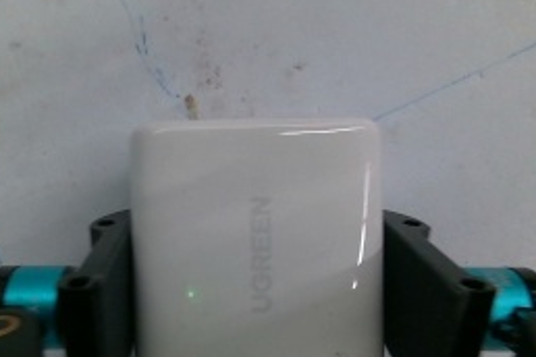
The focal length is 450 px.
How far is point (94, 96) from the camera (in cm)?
10.7
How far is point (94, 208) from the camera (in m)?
0.107
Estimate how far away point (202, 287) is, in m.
0.077
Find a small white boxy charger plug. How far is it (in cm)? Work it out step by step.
Position in the image: (258, 204)
Edges: (136, 282), (381, 282)
Size in the image = 381 - 136 = 245 px
Physical size: about 4.3 cm
Distance from the camera = focal length * physical size / size in the image = 450 * 4.3 / 245 = 7.9 cm
